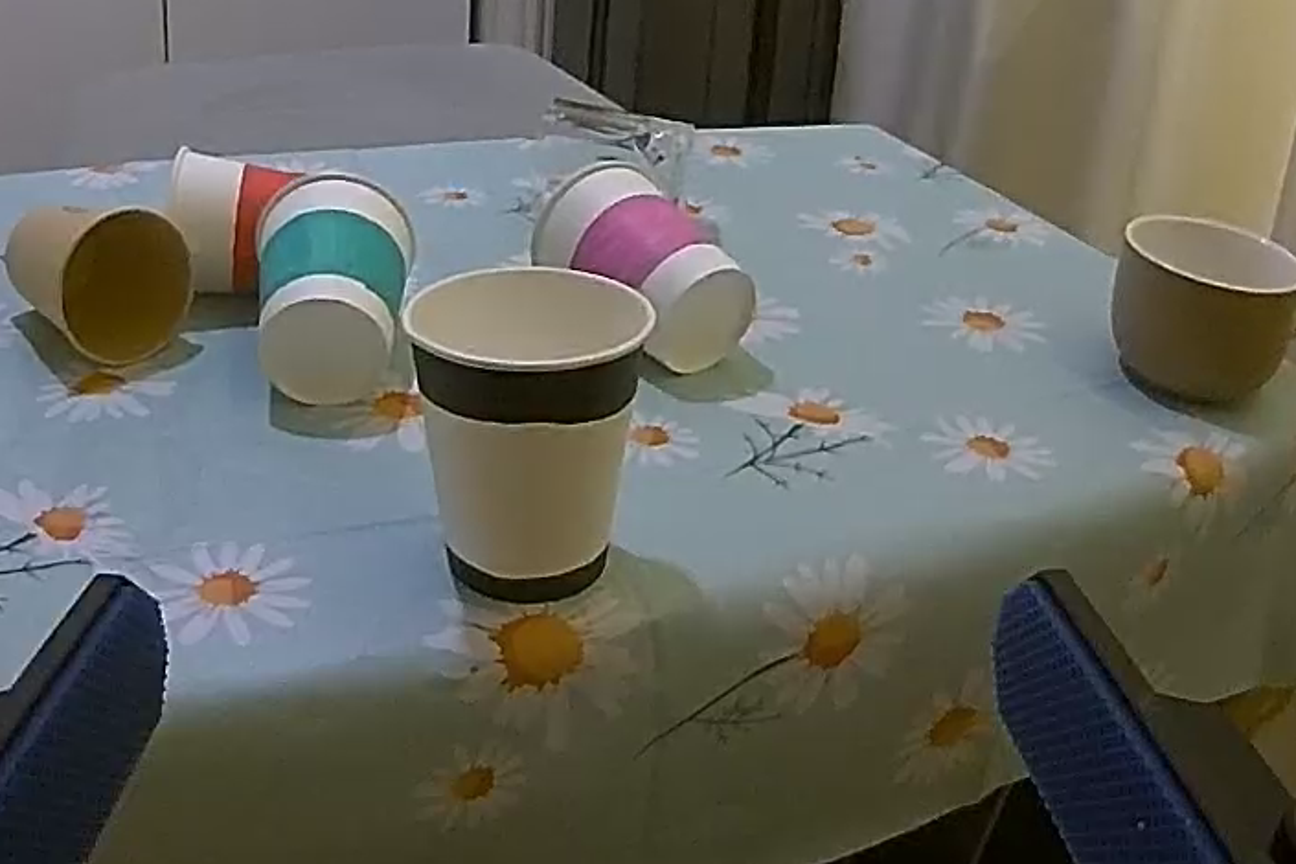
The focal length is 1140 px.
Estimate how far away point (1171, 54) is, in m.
1.062
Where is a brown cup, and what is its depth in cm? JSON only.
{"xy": [1208, 300], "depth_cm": 46.0}
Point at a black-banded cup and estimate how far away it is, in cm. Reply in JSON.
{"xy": [524, 357], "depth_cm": 33.1}
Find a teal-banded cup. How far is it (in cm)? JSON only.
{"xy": [329, 241], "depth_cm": 46.2}
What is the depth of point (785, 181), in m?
0.757
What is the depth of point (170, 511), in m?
0.379
